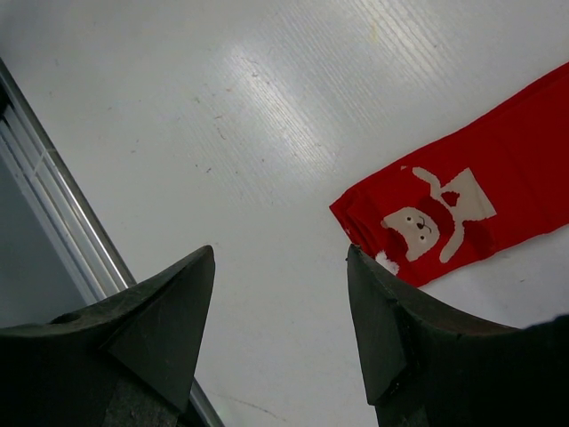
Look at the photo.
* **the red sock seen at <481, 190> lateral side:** Right.
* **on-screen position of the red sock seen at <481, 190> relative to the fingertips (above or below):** Above.
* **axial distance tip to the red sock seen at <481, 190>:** 7.9 centimeters.
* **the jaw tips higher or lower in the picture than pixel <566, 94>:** Lower.
